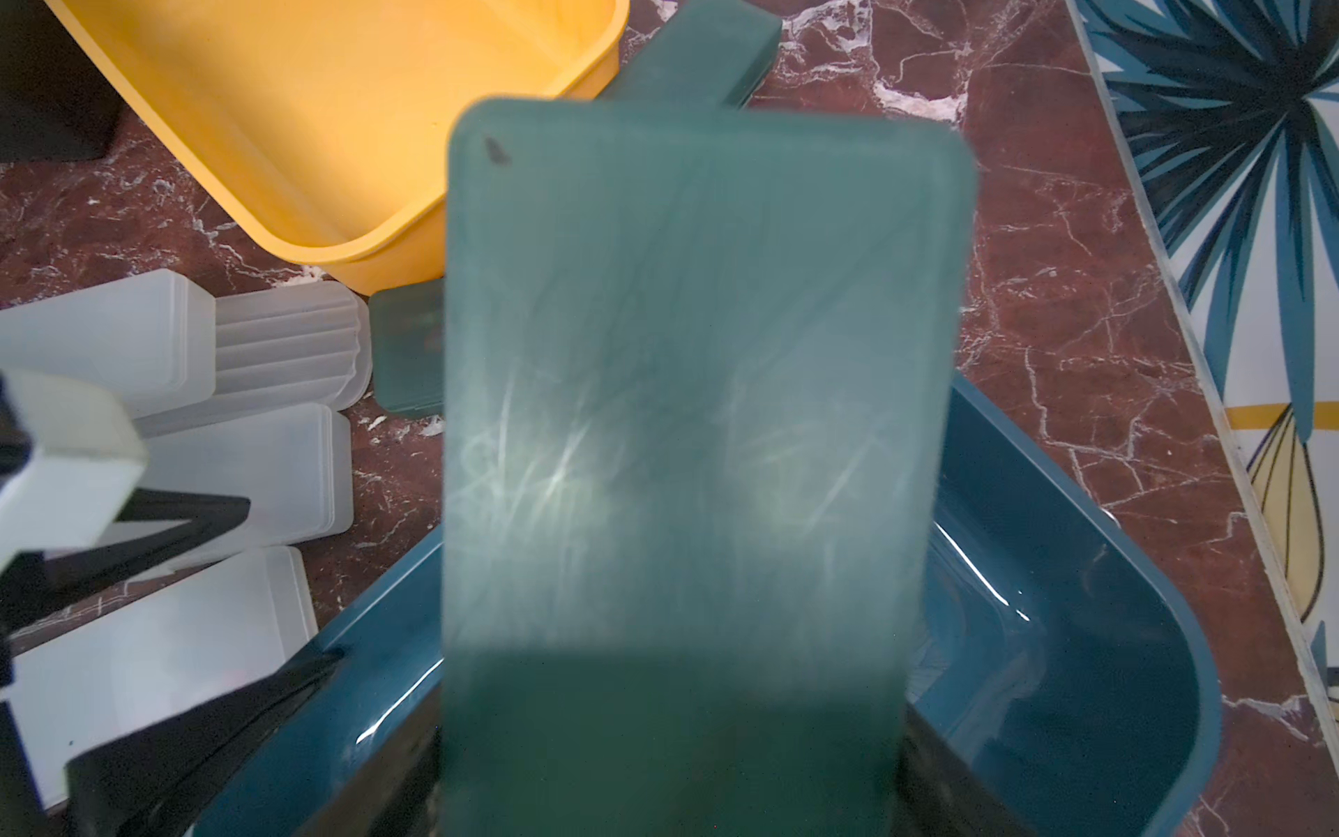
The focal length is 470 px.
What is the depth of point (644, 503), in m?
0.066
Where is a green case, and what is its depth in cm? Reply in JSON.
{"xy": [704, 291], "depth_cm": 6.2}
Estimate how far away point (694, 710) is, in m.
0.069
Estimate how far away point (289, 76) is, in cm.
34.7
